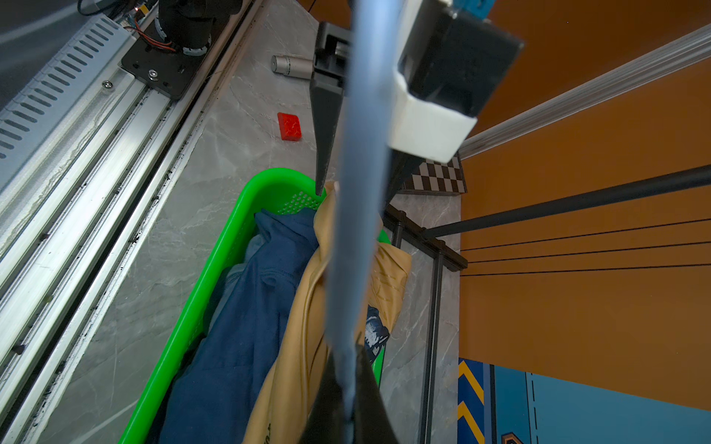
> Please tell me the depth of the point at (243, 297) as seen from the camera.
27.3 cm
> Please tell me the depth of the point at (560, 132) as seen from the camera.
65.9 cm
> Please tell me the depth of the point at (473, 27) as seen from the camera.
7.8 cm
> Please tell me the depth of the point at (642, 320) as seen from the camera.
43.9 cm
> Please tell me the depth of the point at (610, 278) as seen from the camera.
48.9 cm
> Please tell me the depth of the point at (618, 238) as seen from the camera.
50.1 cm
